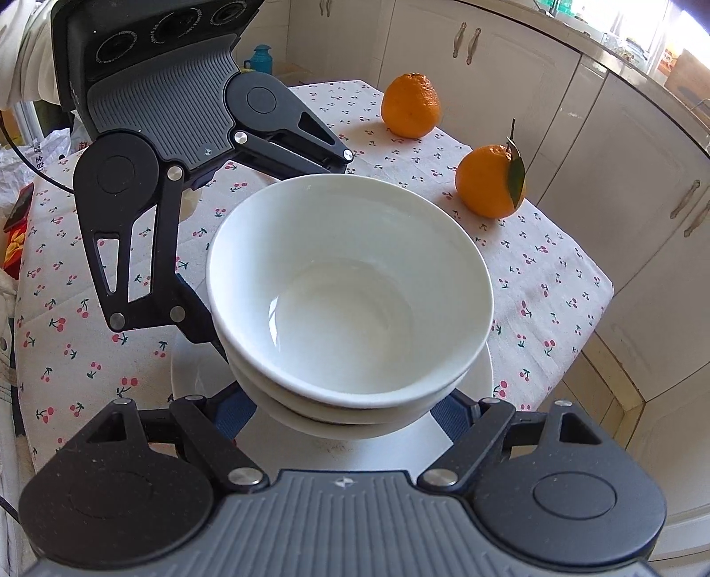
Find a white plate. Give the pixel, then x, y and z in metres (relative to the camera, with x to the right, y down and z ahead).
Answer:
(195, 377), at (-0.090, 0.044, 0.183)

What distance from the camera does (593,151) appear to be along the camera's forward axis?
2.079 feet

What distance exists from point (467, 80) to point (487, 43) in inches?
6.31

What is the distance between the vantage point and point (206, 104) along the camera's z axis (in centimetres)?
13.1

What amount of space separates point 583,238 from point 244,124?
1.003 metres

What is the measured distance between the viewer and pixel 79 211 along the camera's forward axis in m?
0.100

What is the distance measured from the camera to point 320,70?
1.422 metres

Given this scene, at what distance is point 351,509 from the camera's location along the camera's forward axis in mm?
47

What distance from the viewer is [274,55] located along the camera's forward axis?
5.015 ft

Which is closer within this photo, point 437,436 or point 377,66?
point 437,436

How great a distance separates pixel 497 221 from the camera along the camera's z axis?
33.8cm

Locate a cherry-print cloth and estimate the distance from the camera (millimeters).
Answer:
(532,275), 295 millimeters

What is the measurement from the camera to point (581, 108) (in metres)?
0.596

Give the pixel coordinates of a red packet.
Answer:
[15,239]

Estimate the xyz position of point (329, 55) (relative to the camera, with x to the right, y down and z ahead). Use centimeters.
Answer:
(-6.8, -124.0, 130.2)

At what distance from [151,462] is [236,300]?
7.0 cm

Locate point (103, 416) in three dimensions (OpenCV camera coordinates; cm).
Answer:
(-6.6, 3.1, 7.0)

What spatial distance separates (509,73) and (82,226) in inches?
42.79

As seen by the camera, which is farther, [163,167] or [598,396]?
[598,396]

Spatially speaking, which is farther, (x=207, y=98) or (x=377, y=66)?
(x=377, y=66)
